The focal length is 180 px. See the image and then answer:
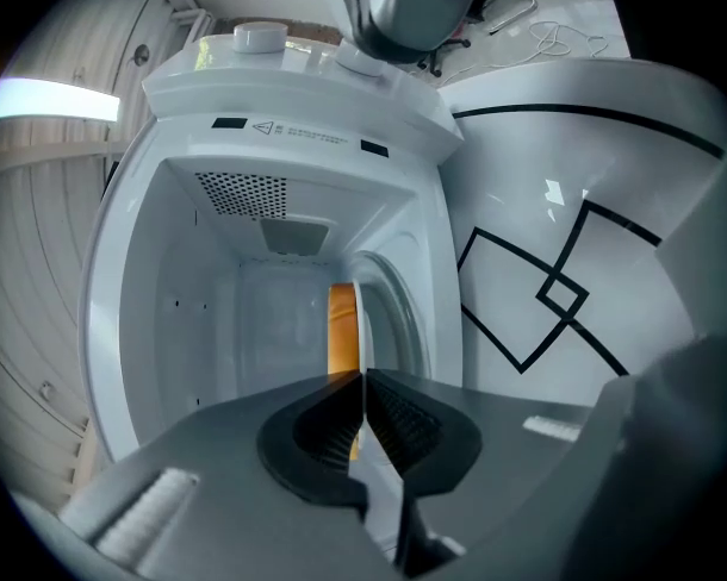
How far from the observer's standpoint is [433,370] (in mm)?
120

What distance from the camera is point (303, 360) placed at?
308mm

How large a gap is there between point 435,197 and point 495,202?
0.158ft

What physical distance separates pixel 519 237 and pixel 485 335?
82 millimetres

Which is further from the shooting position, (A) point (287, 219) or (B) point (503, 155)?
(A) point (287, 219)

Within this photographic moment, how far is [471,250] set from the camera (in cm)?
14.1

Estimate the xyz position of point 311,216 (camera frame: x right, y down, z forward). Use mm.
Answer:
(-47, -67, 153)

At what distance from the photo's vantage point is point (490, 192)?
4.50 inches

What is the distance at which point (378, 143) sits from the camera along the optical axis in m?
0.114

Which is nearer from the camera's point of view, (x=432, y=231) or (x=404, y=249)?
(x=432, y=231)

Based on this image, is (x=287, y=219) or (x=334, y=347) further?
(x=287, y=219)

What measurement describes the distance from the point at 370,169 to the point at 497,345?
16.5cm

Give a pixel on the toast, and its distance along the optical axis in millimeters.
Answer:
(343, 328), 127 millimeters

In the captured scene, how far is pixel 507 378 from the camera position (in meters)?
0.113

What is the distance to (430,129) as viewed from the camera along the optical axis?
104 millimetres

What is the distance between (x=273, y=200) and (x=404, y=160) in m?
0.109

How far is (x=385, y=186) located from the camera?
0.116 m

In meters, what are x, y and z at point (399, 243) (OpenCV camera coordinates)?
(0.032, -0.041, 0.151)
